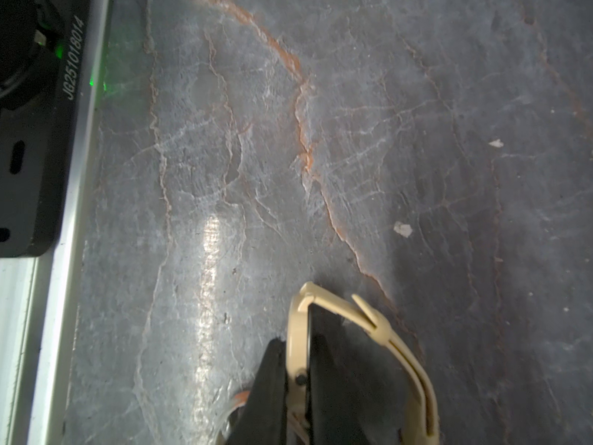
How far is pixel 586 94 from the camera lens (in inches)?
4.64

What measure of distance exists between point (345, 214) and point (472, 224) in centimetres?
5.7

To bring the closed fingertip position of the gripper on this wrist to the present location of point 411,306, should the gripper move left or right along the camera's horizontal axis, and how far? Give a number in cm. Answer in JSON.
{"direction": "right", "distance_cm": 5.0}

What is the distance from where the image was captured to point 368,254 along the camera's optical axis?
4.48 inches

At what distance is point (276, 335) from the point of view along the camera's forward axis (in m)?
0.111

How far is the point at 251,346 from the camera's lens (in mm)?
111

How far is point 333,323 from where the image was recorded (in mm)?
110

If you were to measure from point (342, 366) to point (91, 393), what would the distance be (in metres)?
0.112

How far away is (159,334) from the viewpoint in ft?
0.375

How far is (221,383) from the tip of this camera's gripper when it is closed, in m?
0.039

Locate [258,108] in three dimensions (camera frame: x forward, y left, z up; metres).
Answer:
(0.126, 0.019, 0.054)

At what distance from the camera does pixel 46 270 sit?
12.1cm

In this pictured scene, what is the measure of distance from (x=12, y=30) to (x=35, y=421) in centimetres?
16.2

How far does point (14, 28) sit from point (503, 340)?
0.245 m

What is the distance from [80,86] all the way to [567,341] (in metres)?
0.256

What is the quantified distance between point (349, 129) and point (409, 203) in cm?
4.4

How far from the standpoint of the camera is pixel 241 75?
5.09 inches

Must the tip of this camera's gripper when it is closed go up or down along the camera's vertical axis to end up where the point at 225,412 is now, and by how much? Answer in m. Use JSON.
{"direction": "down", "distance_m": 0.026}

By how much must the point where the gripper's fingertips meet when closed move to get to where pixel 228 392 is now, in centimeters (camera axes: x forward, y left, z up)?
(1.3, 3.0, -2.0)

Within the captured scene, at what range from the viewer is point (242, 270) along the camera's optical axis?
0.116m

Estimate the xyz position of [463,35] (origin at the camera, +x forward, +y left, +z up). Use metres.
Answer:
(0.125, -0.085, 0.089)

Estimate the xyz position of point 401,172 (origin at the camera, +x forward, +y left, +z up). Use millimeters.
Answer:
(118, -50, 22)
